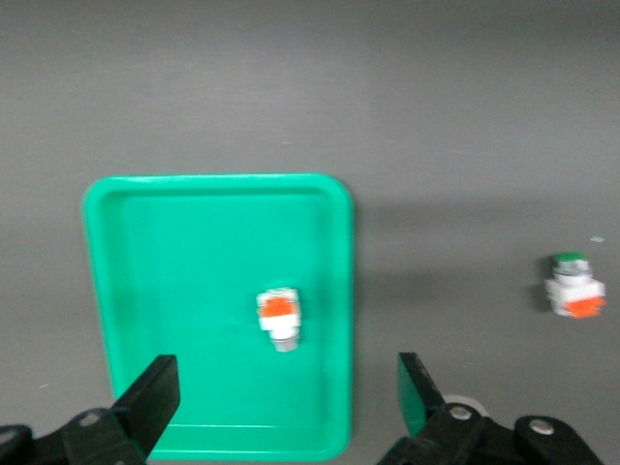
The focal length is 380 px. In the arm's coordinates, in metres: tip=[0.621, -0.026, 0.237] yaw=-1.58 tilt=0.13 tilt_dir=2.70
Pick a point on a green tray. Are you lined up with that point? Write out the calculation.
Green tray: at (186, 247)
Spot straight below the gripper: (315, 248)
Gap right in the picture ≈ -0.139 m
Gap up in the picture ≈ 0.003 m
Picture right, in the arm's axes = (cos(yaw), sin(yaw)) = (cos(-1.58), sin(-1.58)) = (-0.009, -1.000)
Picture up, in the arm's axes = (-sin(yaw), cos(yaw)) = (1.000, -0.009)
Move = gap right × picture right + gap up × picture up = -0.139 × (-0.009, -1.000) + 0.003 × (1.000, -0.009) = (0.004, 0.139) m
New position = tip + move = (0.621, -0.026) + (0.004, 0.139) = (0.625, 0.113) m
Distance to move = √(0.004² + 0.139²) = 0.139 m
Lined up (within 0.02 m)? 0.139 ≥ 0.02, so no
